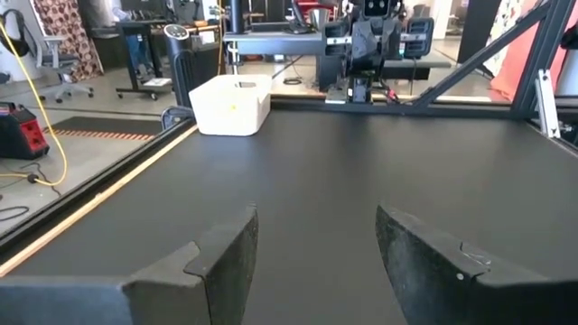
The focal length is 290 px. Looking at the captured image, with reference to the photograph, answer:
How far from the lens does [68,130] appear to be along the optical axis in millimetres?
2746

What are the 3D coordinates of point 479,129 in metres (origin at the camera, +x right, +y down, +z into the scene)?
(0.361, -0.069, 0.558)

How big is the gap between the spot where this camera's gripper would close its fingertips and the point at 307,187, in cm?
27.6

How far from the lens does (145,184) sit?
0.399 m

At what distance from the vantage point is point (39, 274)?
259 millimetres

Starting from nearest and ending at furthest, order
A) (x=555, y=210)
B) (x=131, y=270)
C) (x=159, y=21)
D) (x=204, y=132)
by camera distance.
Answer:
(x=131, y=270), (x=555, y=210), (x=204, y=132), (x=159, y=21)

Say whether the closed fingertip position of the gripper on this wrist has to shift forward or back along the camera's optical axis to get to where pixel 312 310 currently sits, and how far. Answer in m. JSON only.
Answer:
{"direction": "forward", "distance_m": 0.116}

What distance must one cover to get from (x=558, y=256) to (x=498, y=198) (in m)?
0.098

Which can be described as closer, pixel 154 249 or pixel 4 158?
pixel 154 249

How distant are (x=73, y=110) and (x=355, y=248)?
3963mm

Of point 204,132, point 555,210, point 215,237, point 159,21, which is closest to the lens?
point 215,237

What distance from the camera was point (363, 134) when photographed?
0.539 m

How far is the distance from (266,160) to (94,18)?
4.657 meters

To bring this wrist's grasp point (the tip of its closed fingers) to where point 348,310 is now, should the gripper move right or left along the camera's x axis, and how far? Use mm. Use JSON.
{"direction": "right", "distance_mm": 34}

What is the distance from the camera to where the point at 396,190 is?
372 millimetres

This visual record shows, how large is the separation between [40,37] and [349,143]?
4.520 m

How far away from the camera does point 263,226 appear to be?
31.7cm

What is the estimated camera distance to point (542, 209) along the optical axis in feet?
1.094

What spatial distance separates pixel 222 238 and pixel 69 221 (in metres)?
0.342

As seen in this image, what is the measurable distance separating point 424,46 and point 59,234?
1.930 ft

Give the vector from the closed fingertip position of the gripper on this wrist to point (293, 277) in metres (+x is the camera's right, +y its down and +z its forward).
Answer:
(-0.009, 0.079, 0.144)

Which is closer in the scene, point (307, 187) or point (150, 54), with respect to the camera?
point (307, 187)

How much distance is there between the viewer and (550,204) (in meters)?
0.344

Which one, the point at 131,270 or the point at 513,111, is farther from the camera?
the point at 513,111

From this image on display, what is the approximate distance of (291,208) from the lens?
13.52 inches

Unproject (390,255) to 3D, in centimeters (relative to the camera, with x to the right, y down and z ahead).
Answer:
(3.2, 2.9, 9.3)

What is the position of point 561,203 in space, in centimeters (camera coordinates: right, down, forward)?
(32.2, 4.6, 34.6)
